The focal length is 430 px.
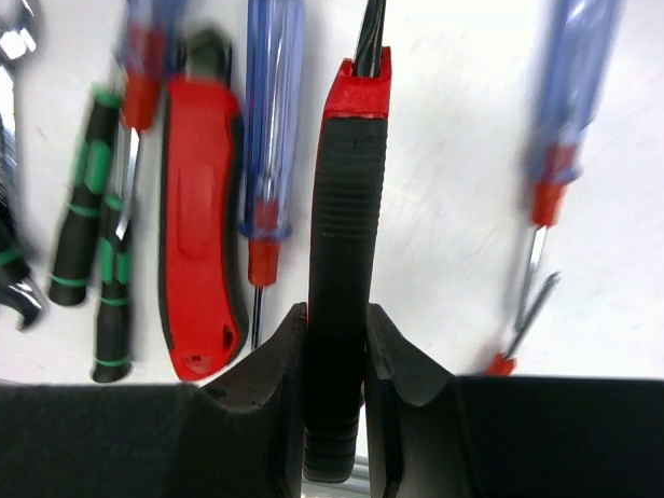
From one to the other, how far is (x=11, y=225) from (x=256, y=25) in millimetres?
137

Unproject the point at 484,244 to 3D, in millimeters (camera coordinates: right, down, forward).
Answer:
(75, -2, 207)

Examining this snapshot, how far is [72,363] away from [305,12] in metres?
0.208

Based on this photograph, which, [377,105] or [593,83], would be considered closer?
[377,105]

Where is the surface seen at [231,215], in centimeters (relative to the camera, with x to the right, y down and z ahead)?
(-4.2, -1.4, 17.8)

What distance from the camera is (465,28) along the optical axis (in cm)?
16.4

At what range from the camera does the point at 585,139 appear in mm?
187

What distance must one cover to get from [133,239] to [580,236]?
0.216 m

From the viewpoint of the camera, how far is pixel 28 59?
161 millimetres

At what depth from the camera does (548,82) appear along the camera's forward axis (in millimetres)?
169

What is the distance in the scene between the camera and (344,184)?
0.296 ft

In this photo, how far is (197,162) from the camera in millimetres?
166

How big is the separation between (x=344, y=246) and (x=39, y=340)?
0.658ft

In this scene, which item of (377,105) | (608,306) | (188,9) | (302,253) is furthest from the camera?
(608,306)

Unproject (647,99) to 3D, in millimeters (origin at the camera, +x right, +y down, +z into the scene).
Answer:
(138, -65, 180)

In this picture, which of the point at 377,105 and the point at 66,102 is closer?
the point at 377,105

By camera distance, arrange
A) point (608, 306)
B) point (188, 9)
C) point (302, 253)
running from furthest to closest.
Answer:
point (608, 306) → point (302, 253) → point (188, 9)

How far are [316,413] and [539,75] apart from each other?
0.159m

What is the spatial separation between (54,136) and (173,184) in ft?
0.181

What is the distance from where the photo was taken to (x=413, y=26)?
163mm

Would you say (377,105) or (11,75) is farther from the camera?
(11,75)

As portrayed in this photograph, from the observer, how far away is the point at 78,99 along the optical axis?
0.551ft

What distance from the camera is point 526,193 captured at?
19.7cm
